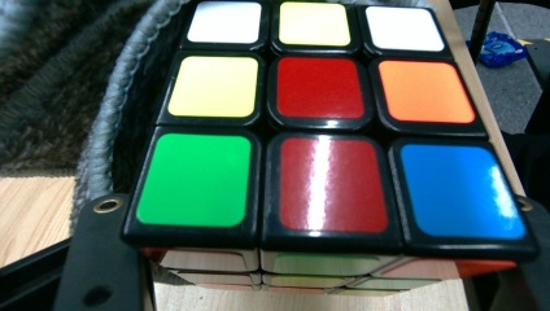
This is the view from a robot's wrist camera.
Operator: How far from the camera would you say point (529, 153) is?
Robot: It's about 10.4 inches away.
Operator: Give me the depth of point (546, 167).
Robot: 9.7 inches from the camera.
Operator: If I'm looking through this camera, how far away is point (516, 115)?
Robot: Roughly 40.1 inches from the viewpoint.
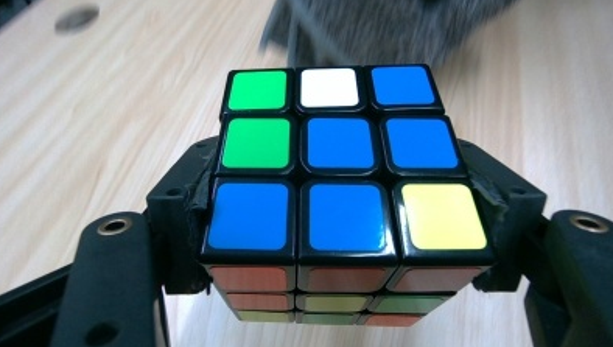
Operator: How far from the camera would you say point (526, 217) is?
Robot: It's about 2.9 inches away.
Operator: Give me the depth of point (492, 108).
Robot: 8.8 inches from the camera.
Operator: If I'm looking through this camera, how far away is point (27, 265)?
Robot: Roughly 8.1 inches from the viewpoint.
